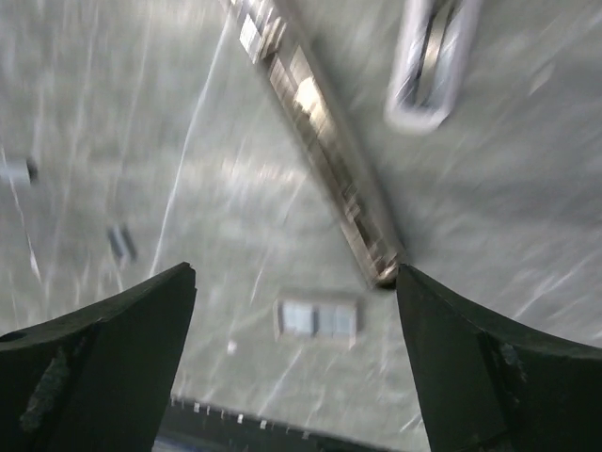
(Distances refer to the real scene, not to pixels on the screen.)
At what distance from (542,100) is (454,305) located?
0.137 metres

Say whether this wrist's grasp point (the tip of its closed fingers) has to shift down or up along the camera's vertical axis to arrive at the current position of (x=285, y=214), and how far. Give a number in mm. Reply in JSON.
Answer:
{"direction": "up", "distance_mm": 25}

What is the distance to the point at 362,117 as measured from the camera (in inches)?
7.85

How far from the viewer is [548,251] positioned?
0.205 meters

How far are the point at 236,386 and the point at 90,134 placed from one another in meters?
0.221

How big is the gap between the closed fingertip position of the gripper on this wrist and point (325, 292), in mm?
105

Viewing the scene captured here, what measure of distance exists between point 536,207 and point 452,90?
7.8 cm

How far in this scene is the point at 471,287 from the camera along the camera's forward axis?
0.736 ft

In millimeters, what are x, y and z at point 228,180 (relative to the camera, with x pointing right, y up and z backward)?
(-50, 27, -232)

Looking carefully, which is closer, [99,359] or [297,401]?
[99,359]

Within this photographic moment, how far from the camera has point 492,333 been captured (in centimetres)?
7.7

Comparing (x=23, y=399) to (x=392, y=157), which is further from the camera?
(x=392, y=157)

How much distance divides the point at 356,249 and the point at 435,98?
0.088 meters

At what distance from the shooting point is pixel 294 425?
309 millimetres

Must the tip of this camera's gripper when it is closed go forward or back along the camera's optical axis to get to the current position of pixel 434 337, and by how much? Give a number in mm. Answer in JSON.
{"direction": "back", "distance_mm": 45}

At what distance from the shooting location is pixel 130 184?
251mm

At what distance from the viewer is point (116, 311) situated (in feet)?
0.303

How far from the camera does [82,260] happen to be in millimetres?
289

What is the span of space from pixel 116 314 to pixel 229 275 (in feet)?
0.567

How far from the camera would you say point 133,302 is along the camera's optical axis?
0.098 m

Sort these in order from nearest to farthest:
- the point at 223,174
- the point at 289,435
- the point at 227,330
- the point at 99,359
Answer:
the point at 99,359 < the point at 223,174 < the point at 227,330 < the point at 289,435

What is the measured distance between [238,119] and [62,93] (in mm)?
120

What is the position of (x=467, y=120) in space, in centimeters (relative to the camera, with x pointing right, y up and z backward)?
(8.2, 5.3, -18.8)

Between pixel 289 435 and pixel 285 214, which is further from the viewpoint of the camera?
pixel 289 435

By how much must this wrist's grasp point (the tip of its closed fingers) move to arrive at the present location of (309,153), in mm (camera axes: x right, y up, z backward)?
(6, 55, -44)

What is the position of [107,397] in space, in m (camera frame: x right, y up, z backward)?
(-0.047, -0.041, -0.086)

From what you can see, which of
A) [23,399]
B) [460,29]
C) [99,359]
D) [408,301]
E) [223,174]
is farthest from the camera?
[223,174]
